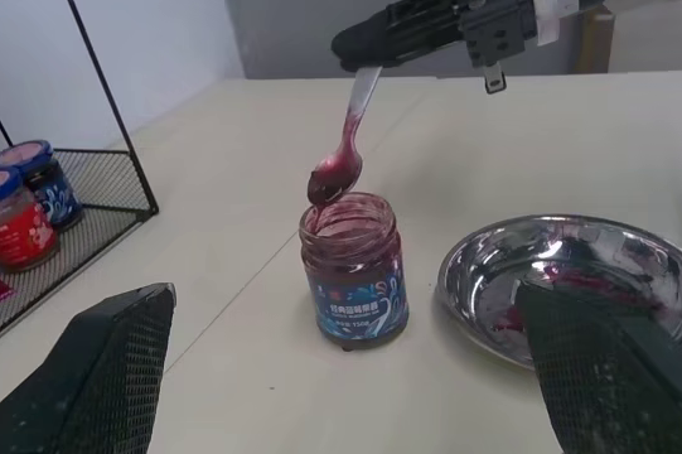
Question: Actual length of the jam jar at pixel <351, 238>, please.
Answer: 8.5 cm

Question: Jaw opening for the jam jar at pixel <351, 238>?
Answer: 5.1 cm

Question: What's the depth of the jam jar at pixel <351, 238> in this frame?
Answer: 26.1 cm

